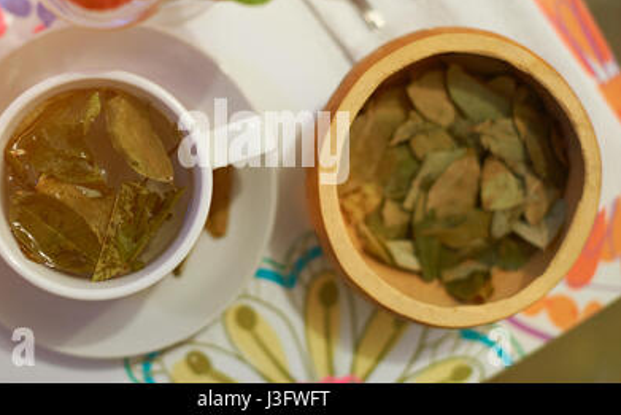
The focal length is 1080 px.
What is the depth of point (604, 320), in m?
0.57
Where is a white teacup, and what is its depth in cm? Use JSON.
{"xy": [181, 213], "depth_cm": 43.7}
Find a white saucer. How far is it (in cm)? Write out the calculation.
Position in the image: (146, 306)
Edges: (32, 42), (162, 347)
Size in pixels = sqrt((162 - 32)^2 + (347 - 42)^2) = 332 px
Actual size: about 14.2 cm
Distance from the camera = focal length * actual size / size in pixels = 1080 * 14.2 / 332 = 46.2 cm
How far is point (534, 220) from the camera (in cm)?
46.8
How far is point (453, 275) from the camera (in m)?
0.47
